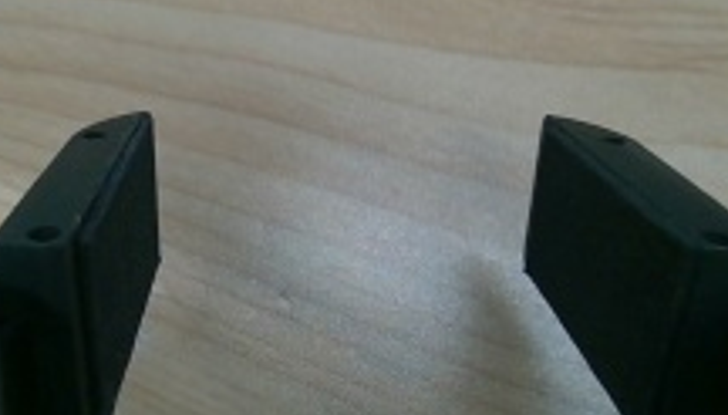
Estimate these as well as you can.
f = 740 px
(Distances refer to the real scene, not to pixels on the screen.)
> I want to know how far the point at (119, 55) is from the point at (271, 65).
1.1 inches
> How far from the camera would you say the point at (197, 59) is?
5.2 inches
> What's the depth of the point at (119, 55) in this frame?
5.2 inches
> Where along the depth axis is the point at (436, 190), counting from the camera?
4.9 inches
